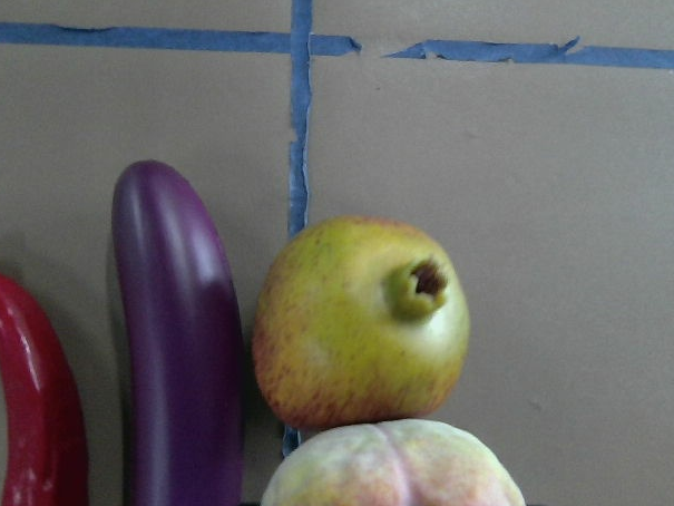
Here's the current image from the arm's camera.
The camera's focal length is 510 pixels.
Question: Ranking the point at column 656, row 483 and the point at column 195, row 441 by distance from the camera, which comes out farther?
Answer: the point at column 656, row 483

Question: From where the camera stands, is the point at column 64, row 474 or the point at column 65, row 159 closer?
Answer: the point at column 64, row 474

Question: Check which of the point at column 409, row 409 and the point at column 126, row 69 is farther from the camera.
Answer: the point at column 126, row 69

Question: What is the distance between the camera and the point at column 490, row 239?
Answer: about 9.4 inches

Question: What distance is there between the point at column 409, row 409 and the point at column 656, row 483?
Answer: about 6.0 inches

